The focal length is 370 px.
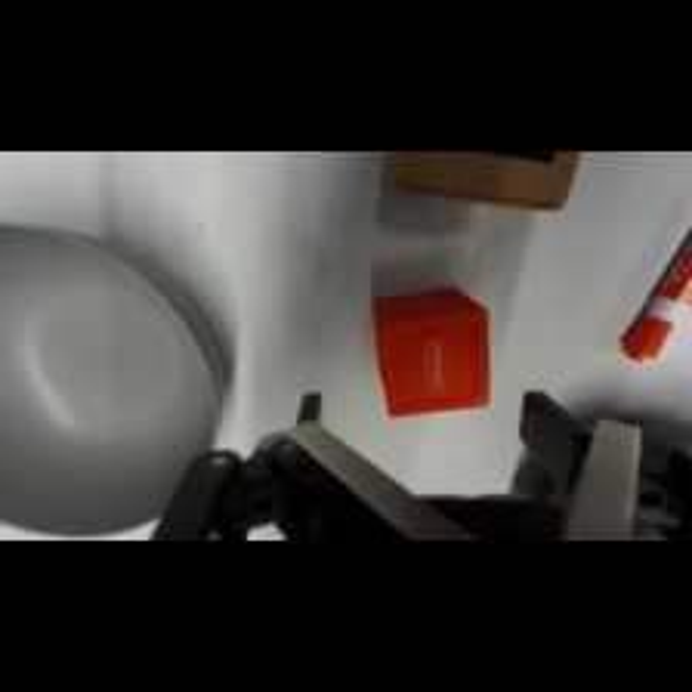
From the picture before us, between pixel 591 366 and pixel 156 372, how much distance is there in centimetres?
29.3

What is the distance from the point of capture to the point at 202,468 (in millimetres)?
97

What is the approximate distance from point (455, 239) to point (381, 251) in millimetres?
45

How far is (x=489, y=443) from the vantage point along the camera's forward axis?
0.888 feet

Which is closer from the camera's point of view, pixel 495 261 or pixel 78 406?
pixel 495 261

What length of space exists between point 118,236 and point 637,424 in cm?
36.8

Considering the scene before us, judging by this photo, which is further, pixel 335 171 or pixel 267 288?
pixel 267 288

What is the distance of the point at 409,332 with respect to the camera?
0.626 feet

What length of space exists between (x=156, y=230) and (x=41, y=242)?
55 millimetres

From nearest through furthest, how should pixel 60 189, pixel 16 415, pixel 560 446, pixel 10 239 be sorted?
pixel 560 446 < pixel 10 239 < pixel 60 189 < pixel 16 415

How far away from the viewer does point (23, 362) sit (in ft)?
0.789

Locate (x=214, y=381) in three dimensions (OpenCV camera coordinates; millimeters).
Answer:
(-68, 16, 192)

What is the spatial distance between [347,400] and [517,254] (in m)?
0.143

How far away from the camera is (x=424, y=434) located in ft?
0.878

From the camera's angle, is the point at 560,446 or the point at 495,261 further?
the point at 495,261

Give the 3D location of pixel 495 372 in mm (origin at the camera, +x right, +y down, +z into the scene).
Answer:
(101, 15, 253)

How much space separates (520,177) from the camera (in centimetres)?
18.2

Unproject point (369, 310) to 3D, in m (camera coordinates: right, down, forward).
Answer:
(0.014, -0.026, 0.238)

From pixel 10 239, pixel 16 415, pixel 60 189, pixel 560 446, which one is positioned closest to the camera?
pixel 560 446

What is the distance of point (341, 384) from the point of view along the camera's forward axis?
25.4 centimetres

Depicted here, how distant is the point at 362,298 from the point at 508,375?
0.113 metres

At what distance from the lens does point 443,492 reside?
0.284 m

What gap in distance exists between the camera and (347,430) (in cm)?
26.6
